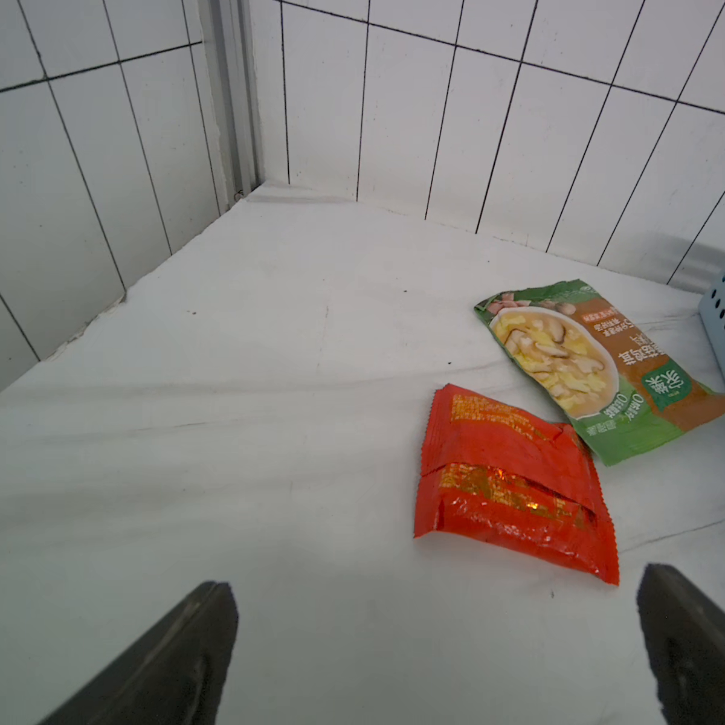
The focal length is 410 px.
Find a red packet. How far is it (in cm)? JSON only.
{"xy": [508, 489], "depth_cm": 18.3}
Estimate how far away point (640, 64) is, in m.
0.338
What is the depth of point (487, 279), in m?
0.354
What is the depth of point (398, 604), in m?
0.165
